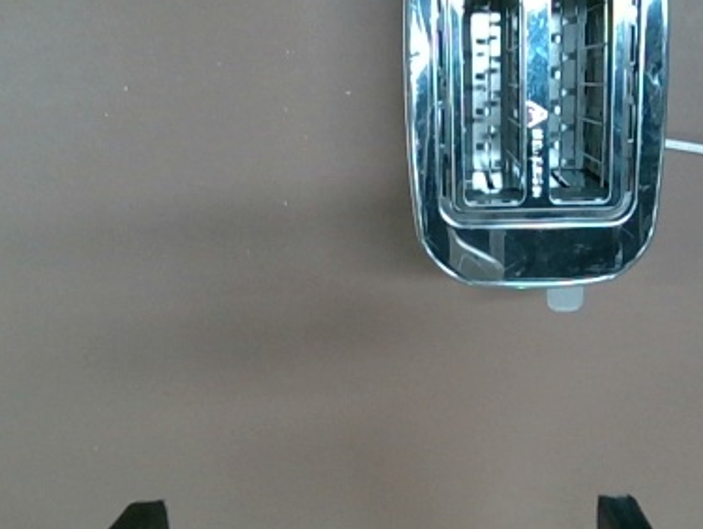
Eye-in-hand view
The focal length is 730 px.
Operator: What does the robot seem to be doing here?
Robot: The gripper seems to be positioned near a toaster, perhaps to interact with it, but the exact task isn't clear.
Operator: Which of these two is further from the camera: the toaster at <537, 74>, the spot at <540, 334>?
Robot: the spot at <540, 334>
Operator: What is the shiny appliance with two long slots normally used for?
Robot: Toasting bread
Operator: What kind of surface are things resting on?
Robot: They are on a plain, smooth, brownish-grey surface with a few small pale specks.
